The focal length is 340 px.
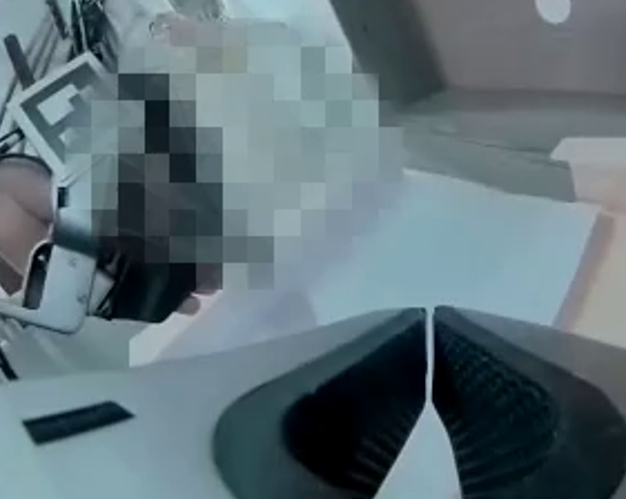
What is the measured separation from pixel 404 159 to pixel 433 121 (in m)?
0.103

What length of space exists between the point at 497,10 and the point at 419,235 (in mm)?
316

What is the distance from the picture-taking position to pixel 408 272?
0.780 feet

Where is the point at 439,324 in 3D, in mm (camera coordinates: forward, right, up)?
(103, 38, -25)

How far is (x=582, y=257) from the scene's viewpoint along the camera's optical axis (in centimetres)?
15.5

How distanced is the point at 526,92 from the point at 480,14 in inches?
5.09

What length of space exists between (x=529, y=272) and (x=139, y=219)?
0.786 ft

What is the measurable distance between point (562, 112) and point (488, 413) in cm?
33.0

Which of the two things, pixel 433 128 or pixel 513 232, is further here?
pixel 433 128

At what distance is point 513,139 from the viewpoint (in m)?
0.280

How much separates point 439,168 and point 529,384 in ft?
0.962

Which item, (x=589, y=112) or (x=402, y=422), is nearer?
(x=402, y=422)

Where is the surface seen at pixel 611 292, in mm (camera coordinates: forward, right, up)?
(132, 146, -33)

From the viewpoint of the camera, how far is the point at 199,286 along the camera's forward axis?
0.262 meters

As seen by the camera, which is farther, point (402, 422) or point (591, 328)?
point (591, 328)

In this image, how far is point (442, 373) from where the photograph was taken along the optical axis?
10.7 cm

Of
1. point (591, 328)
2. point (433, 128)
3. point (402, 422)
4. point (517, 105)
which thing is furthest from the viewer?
point (433, 128)

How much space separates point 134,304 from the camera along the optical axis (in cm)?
25.7

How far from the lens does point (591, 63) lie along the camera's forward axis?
0.755 ft

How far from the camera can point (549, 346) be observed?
0.246 ft

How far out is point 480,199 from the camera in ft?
0.801

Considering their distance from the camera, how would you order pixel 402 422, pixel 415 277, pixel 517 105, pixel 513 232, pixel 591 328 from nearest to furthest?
pixel 402 422
pixel 591 328
pixel 513 232
pixel 415 277
pixel 517 105

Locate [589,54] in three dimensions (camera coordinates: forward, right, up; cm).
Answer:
(22.6, 27.8, 19.2)
